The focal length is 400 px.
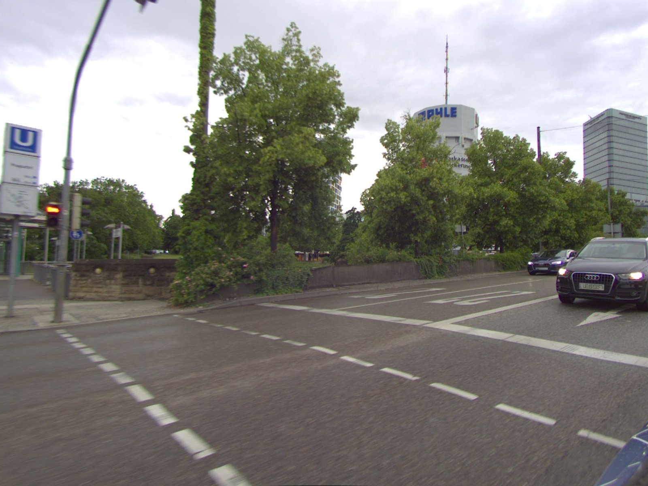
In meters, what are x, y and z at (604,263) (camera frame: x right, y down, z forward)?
(6.24, 0.44, 8.98)

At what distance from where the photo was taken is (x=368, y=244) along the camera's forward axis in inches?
725

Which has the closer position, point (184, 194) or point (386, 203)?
point (184, 194)

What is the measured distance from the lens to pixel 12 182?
1008cm

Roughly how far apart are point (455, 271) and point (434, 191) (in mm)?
4225

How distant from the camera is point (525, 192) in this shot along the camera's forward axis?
87.5 feet

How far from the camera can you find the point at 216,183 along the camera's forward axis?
13327 millimetres

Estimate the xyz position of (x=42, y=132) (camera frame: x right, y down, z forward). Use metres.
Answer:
(-7.42, -2.80, 10.55)

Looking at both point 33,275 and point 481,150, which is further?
point 481,150

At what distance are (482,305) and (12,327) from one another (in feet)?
34.6

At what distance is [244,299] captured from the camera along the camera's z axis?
12.0m

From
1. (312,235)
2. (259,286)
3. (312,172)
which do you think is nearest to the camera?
(259,286)

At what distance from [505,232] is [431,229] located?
9.52 meters

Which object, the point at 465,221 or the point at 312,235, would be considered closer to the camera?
the point at 312,235

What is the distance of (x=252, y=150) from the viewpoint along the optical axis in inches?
522

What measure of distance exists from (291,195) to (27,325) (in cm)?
915

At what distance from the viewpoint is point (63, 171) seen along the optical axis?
9588 millimetres

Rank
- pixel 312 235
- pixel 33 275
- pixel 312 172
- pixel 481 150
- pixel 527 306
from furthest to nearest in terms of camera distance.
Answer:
1. pixel 481 150
2. pixel 33 275
3. pixel 312 235
4. pixel 312 172
5. pixel 527 306

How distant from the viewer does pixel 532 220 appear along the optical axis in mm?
25836

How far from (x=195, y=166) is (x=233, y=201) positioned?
6.89 ft

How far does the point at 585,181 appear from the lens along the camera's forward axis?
33.4m

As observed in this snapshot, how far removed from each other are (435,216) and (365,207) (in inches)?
181

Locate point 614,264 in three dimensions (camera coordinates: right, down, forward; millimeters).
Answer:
(6391, 448, 8875)
